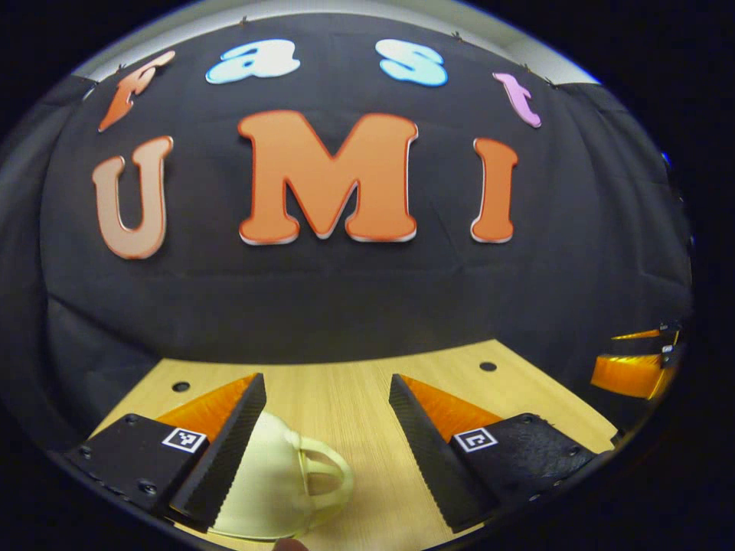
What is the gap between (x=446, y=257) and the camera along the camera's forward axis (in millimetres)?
612

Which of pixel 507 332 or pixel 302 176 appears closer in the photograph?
pixel 302 176

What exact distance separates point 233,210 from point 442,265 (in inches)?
20.54

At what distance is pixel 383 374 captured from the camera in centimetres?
66.6

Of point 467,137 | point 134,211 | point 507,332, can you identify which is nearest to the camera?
point 134,211

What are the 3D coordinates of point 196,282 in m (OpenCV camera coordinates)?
(-0.406, 0.018, 0.482)

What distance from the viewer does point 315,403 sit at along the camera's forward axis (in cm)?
54.7

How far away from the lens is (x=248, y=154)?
0.417m

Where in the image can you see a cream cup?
[267,489]

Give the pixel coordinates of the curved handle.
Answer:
[328, 474]

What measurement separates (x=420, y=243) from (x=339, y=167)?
27.5cm

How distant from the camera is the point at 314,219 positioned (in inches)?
19.56

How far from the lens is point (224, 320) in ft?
1.752

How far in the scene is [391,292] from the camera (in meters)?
0.607

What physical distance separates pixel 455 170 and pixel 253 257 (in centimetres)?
54.6

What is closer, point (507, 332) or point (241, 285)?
point (241, 285)

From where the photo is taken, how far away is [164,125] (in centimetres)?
31.8

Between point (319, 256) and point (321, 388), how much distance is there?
16.01 inches

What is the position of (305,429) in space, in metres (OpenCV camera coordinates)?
(-0.133, 0.429, 0.474)
